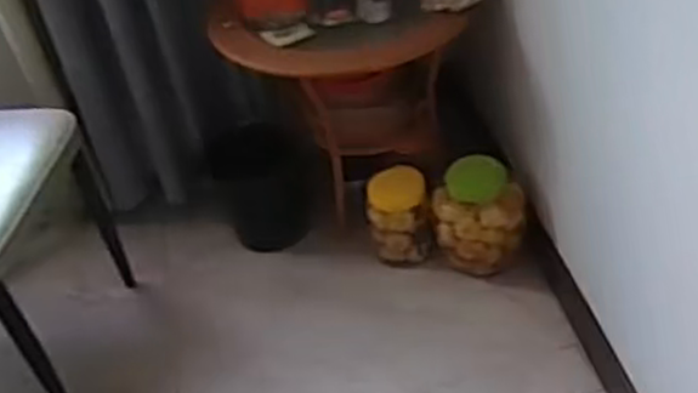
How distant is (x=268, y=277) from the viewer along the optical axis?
2122 mm

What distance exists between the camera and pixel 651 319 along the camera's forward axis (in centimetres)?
145.3

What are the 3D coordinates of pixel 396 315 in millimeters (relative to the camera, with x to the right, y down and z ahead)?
(102, 253, 1969)

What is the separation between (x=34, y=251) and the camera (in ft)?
6.576

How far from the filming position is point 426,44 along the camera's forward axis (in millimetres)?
1790

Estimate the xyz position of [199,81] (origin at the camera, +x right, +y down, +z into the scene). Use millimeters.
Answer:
(-323, -253, 2080)

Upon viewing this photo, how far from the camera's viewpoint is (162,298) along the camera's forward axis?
210.7 cm

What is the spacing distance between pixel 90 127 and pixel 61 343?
45.2 cm

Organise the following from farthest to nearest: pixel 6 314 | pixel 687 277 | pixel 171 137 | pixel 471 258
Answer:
pixel 171 137
pixel 471 258
pixel 6 314
pixel 687 277

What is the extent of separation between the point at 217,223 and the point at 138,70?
1.348 ft

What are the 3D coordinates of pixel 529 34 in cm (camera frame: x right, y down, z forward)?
(34.2, -30.7, 171.6)

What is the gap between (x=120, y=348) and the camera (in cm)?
202.0

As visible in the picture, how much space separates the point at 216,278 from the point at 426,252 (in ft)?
1.584

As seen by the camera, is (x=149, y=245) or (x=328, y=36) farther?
(x=149, y=245)

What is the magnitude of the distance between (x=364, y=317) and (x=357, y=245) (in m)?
0.210

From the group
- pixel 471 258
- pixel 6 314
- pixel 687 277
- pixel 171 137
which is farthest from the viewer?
pixel 171 137

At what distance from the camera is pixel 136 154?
6.935 feet

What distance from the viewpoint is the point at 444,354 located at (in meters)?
1.864

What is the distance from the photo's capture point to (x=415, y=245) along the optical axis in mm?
1984

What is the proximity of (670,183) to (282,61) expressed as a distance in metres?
0.799

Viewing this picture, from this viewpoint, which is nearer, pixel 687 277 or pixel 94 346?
pixel 687 277

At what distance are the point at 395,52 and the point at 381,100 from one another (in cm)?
11.6
